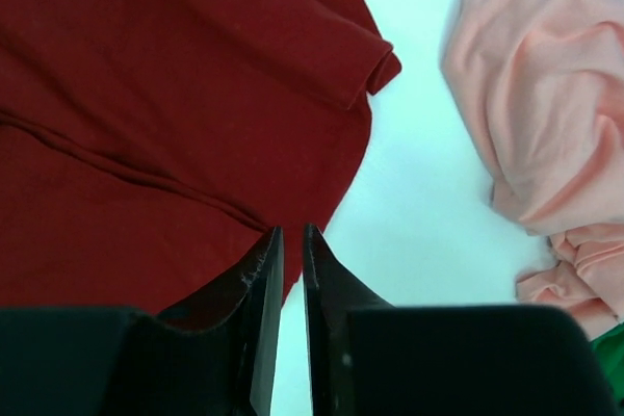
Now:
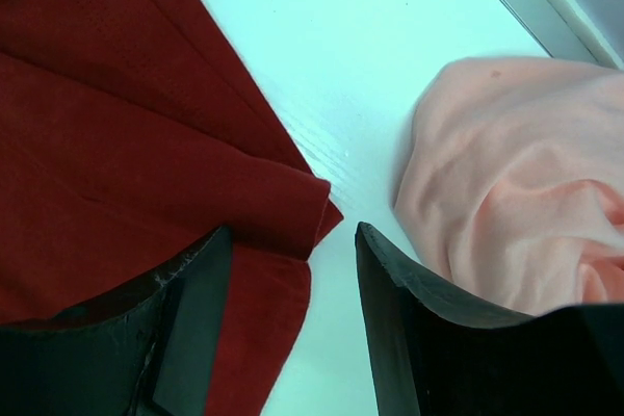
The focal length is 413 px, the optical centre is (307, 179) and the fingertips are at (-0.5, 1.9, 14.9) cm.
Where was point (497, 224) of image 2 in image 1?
[530, 65]
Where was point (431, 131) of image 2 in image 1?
out of view
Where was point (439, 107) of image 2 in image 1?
out of view
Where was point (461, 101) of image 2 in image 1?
out of view
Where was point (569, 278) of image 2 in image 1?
[588, 110]
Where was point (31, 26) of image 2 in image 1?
out of view
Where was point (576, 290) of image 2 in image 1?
[594, 122]
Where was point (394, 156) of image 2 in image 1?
[446, 21]
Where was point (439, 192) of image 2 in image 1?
[482, 45]
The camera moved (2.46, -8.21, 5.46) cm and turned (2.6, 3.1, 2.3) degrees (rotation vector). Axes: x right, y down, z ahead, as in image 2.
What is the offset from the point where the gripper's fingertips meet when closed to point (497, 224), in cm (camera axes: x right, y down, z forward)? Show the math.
In image 1: (530, 65)
Lens distortion: small
Corrected for the turn = (530, 65) rotated by (-2.6, -3.1, -2.3) degrees = (495, 80)
Shift in y = 80 − 224 = -144 px
Pixels from centre = 80 − 179 = -99 px
Depth = (focal length × move down − pixels from centre × move ahead) / shift = (413 × (-8.21) − (-99) × 5.46) / (-144) = (-3390.73 − (-540.54)) / (-144) = -2850.19 / (-144) = 19.8 cm
Right of the camera = (x − centre x) × depth / focal length = (497 − 307) × 19.8 / 413 = 9.1 cm
Down from the camera = (y − centre y) × depth / focal length = (224 − 179) × 19.8 / 413 = 2.2 cm
From the fingertips = (right, down, depth) − fingertips = (9.1, 2.2, 19.8) − (-0.5, 1.9, 14.9) = (9.6, 0.3, 4.9) cm
Between the fingers? no
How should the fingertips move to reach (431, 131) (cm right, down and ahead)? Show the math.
In image 1: out of view, so can't triangulate
Estimated depth ≈ 20.7 cm
Right of the camera = (x − centre x) × depth / focal length = (431 − 307) × 20.7 / 413 = 6.2 cm
Down from the camera = (y − centre y) × depth / focal length = (131 − 179) × 20.7 / 413 = -2.4 cm
From the fingertips = (right, down, depth) − fingertips = (6.2, -2.4, 20.7) − (-0.5, 1.9, 14.9) = (6.7, -4.3, 5.8) cm
Between the fingers? no
